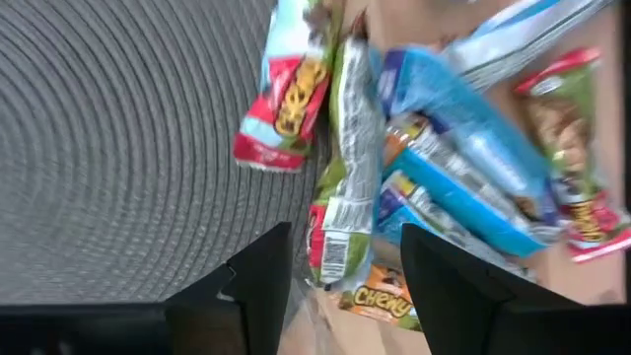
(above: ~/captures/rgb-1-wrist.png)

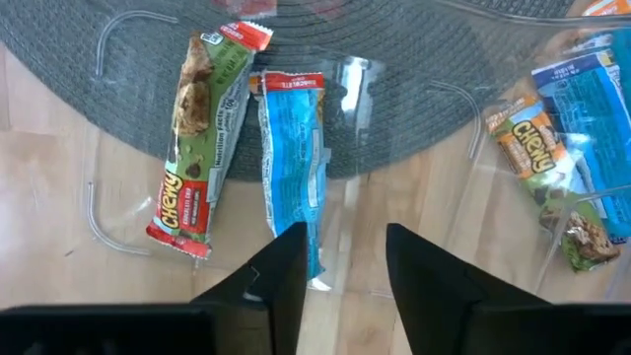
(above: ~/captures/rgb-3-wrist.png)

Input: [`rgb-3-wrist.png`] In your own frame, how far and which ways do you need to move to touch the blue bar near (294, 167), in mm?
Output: 23 to the left / 5 up / 63 forward
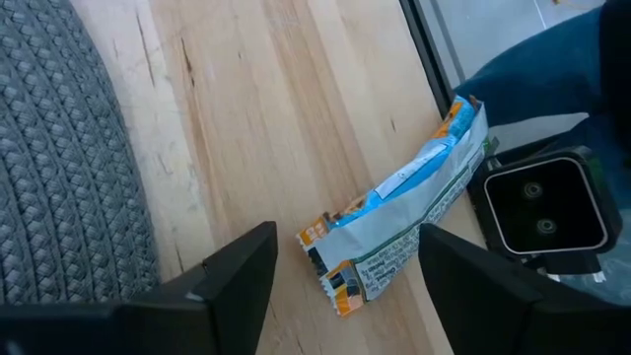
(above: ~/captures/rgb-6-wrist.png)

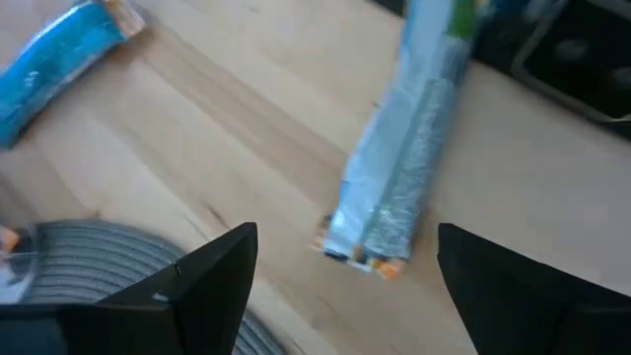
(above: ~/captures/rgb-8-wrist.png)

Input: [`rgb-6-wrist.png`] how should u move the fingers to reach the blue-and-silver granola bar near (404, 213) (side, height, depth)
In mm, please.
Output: 21 to the right / 4 up / 9 forward
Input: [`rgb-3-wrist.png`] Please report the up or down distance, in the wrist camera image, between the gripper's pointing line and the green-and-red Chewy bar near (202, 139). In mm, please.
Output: 20 up
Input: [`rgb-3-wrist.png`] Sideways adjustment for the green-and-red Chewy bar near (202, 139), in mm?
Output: 69 to the left
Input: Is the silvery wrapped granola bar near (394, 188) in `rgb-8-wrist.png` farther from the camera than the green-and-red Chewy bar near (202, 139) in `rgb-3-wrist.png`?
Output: No.
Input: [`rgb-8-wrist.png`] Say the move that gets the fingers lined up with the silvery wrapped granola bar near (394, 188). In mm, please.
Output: 18 to the right / 13 up
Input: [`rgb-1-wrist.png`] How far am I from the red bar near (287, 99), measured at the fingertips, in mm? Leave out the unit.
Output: 61
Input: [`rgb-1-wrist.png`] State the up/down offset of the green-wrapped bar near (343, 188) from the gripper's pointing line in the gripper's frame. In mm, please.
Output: 6 up
